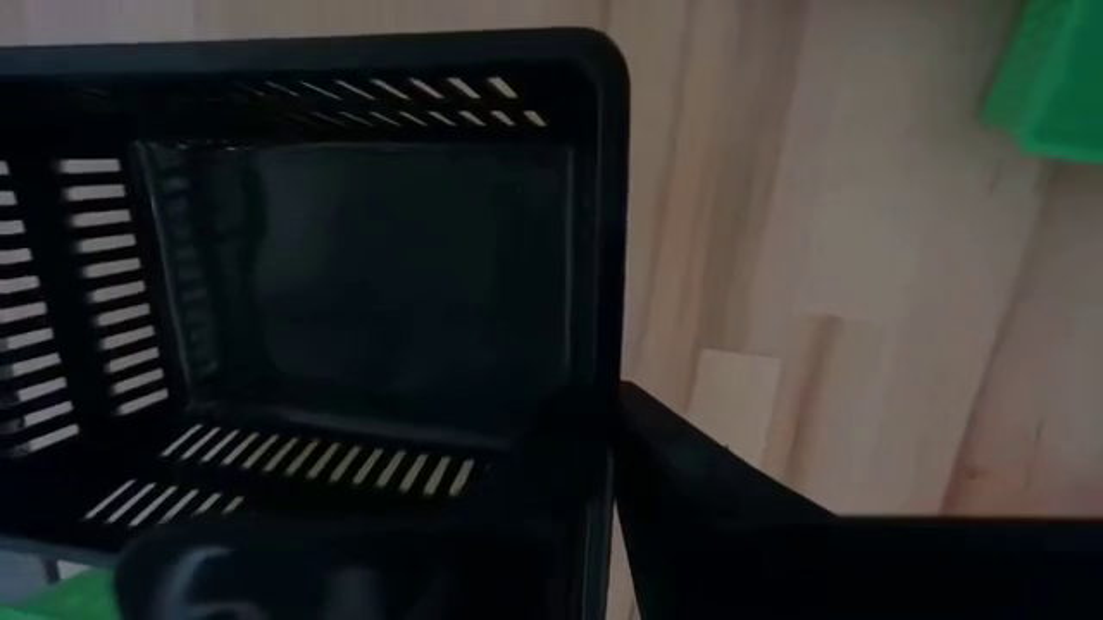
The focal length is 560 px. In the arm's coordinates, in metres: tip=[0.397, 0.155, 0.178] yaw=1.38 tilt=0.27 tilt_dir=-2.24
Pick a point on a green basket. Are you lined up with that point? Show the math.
Green basket: at (1043, 104)
Spot straight below the gripper: (664, 277)
Gap right in the image ≈ 0.124 m
Gap up in the image ≈ 0.069 m
Image right, in the arm's axes = (cos(yaw), sin(yaw)) = (cos(1.38), sin(1.38)) = (0.190, 0.982)
Image up, in the arm's axes = (-sin(yaw), cos(yaw)) = (-0.982, 0.190)
Move = gap right × image right + gap up × image up = 0.124 × (0.190, 0.982) + 0.069 × (-0.982, 0.190) = (-0.044, 0.135) m
Target = tip + move = (0.397, 0.155) + (-0.044, 0.135) = (0.353, 0.290) m
Length of the move = √((-0.044)² + 0.135²) = 0.142 m
Lined up (within 0.02 m)? 0.142 ≥ 0.02, so no
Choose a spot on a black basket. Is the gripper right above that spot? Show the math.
Black basket: at (312, 226)
Spot straight below the gripper: (664, 277)
Gap right in the image ≈ -0.118 m
Gap up in the image ≈ 0.031 m
Image right, in the arm's axes = (cos(yaw), sin(yaw)) = (cos(1.38), sin(1.38)) = (0.190, 0.982)
Image up, in the arm's axes = (-sin(yaw), cos(yaw)) = (-0.982, 0.190)
Move = gap right × image right + gap up × image up = -0.118 × (0.190, 0.982) + 0.031 × (-0.982, 0.190) = (-0.053, -0.110) m
Target = tip + move = (0.397, 0.155) + (-0.053, -0.110) = (0.344, 0.045) m
Length of the move = √((-0.053)² + (-0.110)²) = 0.122 m
Lined up (within 0.02 m)? 0.122 ≥ 0.02, so no
